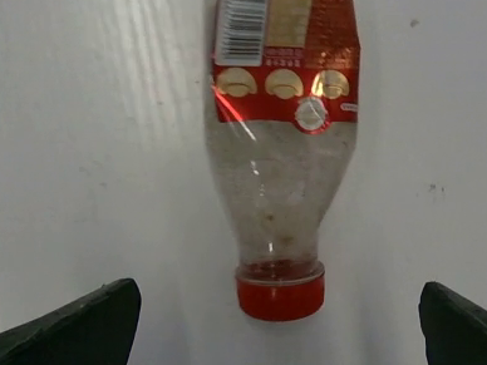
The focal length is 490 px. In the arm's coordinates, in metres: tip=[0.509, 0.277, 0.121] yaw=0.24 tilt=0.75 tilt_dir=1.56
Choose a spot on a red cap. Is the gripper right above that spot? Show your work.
Red cap: pixel (266, 301)
Going straight down, the gripper lands at: (248, 251)
Gap right in the picture ≈ 0.006 m
Gap up in the picture ≈ -0.019 m
Picture right, in the arm's axes = (cos(yaw), sin(yaw)) = (cos(0.24), sin(0.24)) = (0.971, 0.238)
Picture up, in the arm's axes = (-sin(yaw), cos(yaw)) = (-0.238, 0.971)
Move = gap right × picture right + gap up × picture up = 0.006 × (0.971, 0.238) + (-0.019) × (-0.238, 0.971) = (0.010, -0.017) m
New position = tip + move = (0.509, 0.277) + (0.010, -0.017) = (0.519, 0.260) m
Length of the move = √(0.010² + (-0.017)²) = 0.01972 m
Lined up (within 0.02 m)? 0.01972 < 0.02, so yes
